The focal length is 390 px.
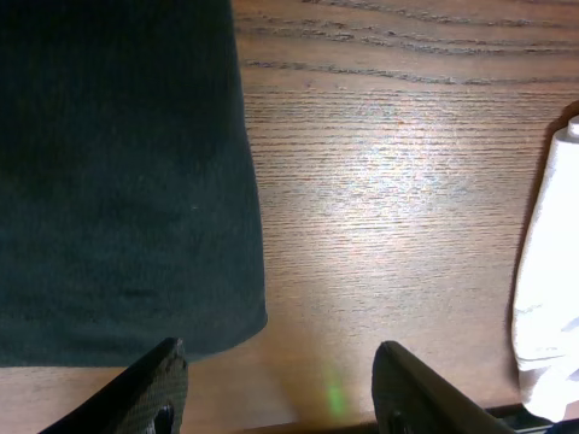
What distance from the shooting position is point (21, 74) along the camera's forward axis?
10.9cm

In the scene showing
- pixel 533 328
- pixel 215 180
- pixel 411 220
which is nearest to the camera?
pixel 215 180

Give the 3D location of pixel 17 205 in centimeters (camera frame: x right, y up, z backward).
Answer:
(-9.5, 0.4, -13.3)

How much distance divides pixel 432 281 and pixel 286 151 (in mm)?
125

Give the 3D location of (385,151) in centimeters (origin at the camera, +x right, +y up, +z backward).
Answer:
(3.9, 2.7, -16.1)

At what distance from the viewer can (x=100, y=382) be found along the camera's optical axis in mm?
231

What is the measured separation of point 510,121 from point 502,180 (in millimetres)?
31

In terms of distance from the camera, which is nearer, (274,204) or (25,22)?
(25,22)

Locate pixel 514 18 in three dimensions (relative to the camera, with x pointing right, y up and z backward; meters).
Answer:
(0.077, 0.068, -0.135)

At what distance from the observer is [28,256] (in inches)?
5.77

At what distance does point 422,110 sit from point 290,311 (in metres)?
0.12

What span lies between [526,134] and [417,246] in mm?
70

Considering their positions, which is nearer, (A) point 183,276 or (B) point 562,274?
(A) point 183,276

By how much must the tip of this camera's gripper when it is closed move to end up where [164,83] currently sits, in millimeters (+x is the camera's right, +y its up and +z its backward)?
(-35, 75, -22)

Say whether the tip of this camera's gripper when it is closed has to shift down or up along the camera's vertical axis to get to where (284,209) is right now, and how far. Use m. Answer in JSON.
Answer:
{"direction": "up", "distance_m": 0.038}

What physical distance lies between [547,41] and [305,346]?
7.64 inches

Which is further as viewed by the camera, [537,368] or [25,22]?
[537,368]

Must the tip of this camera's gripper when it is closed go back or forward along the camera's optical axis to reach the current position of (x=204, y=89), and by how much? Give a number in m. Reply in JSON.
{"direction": "forward", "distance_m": 0.026}

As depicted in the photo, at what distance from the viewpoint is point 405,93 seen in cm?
14.6

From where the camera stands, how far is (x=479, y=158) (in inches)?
6.75

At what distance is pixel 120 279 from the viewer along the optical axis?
0.528 feet

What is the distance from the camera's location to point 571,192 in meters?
0.18

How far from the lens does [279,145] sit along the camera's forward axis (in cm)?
15.0

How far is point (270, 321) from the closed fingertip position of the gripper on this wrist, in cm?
12.8

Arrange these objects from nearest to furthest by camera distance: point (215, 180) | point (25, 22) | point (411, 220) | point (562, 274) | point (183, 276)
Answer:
1. point (25, 22)
2. point (215, 180)
3. point (183, 276)
4. point (411, 220)
5. point (562, 274)

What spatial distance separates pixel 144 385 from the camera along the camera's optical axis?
0.07 metres

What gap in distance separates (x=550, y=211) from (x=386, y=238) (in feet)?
0.26
